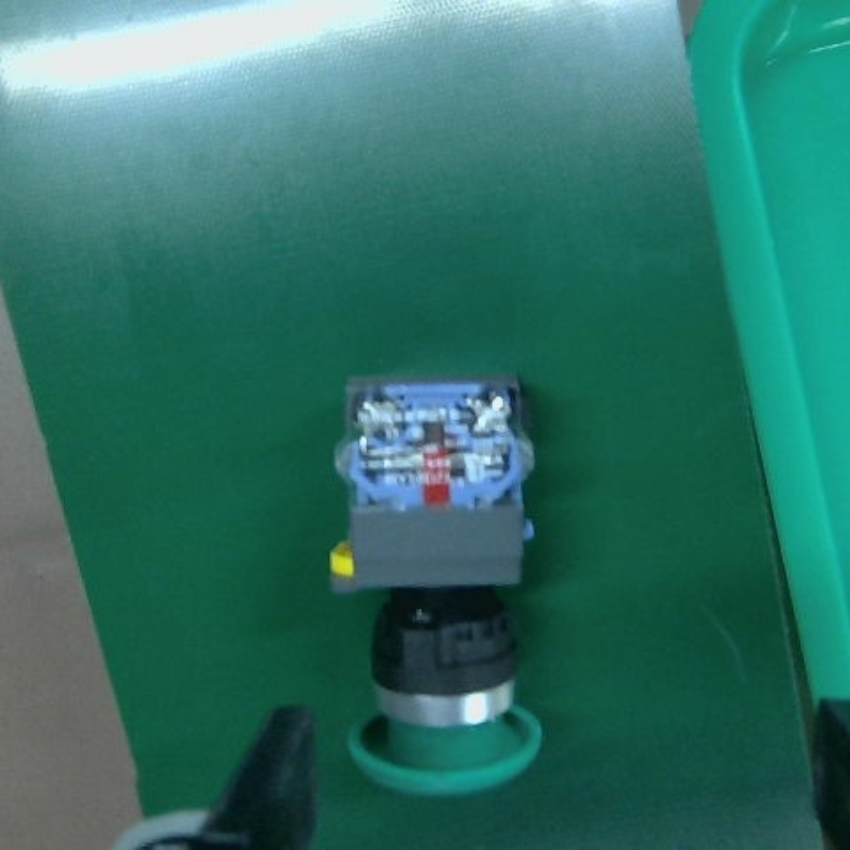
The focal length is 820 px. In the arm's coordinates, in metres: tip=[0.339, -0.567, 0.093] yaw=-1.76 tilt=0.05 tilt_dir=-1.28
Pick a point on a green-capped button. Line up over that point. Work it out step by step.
Green-capped button: pixel (434, 512)
Going straight down, the gripper lands at: (550, 683)
Gap right in the image ≈ -0.023 m
Gap up in the image ≈ 0.042 m
Image right, in the arm's axes = (cos(yaw), sin(yaw)) = (cos(-1.76), sin(-1.76)) = (-0.188, -0.982)
Image up, in the arm's axes = (-sin(yaw), cos(yaw)) = (0.982, -0.188)
Move = gap right · image right + gap up · image up = -0.023 · (-0.188, -0.982) + 0.042 · (0.982, -0.188) = (0.046, 0.015) m
Goal = tip + move = (0.339, -0.567) + (0.046, 0.015) = (0.385, -0.552) m
Length of the move = √(0.046² + 0.015²) = 0.048 m
Already lined up (within 0.02 m)? 0.048 ≥ 0.02, so no
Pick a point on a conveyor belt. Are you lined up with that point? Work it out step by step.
Conveyor belt: pixel (195, 356)
Going straight down, the gripper lands at: (550, 683)
Gap right in the image ≈ -0.072 m
Gap up in the image ≈ 0.074 m
Image right, in the arm's axes = (cos(yaw), sin(yaw)) = (cos(-1.76), sin(-1.76)) = (-0.188, -0.982)
Image up, in the arm's axes = (-sin(yaw), cos(yaw)) = (0.982, -0.188)
Move = gap right · image right + gap up · image up = -0.072 · (-0.188, -0.982) + 0.074 · (0.982, -0.188) = (0.086, 0.057) m
Goal = tip + move = (0.339, -0.567) + (0.086, 0.057) = (0.425, -0.510) m
Length of the move = √(0.086² + 0.057²) = 0.103 m
Lined up (within 0.02 m)? 0.103 ≥ 0.02, so no
